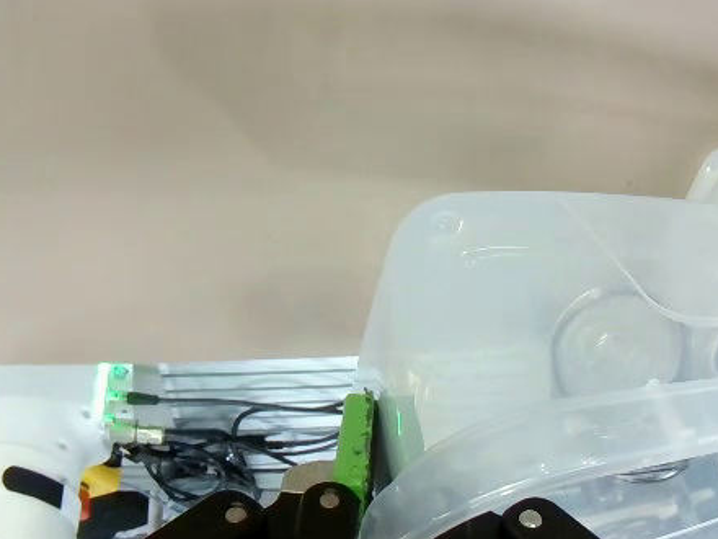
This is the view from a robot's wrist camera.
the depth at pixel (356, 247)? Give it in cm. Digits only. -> 34.7
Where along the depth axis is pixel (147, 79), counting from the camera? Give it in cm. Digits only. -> 25.7
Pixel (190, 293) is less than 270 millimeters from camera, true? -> no
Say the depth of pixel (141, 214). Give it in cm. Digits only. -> 31.0
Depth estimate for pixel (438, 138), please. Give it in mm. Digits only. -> 302
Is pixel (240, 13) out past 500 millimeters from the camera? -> no
